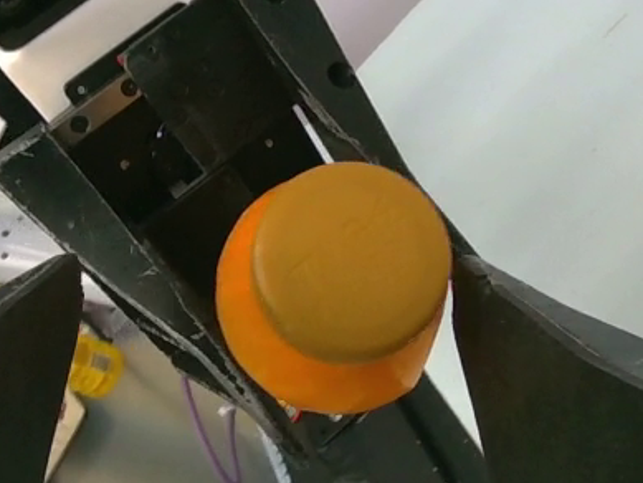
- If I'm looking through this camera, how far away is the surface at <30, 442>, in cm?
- 11.6 cm
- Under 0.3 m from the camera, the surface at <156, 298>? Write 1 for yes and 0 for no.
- 1
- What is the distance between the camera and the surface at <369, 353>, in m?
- 0.127 m
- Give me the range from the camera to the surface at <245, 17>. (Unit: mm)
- 195 mm
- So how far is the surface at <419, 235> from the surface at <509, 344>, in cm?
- 2.6 cm
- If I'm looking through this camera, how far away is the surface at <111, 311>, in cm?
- 89.1 cm
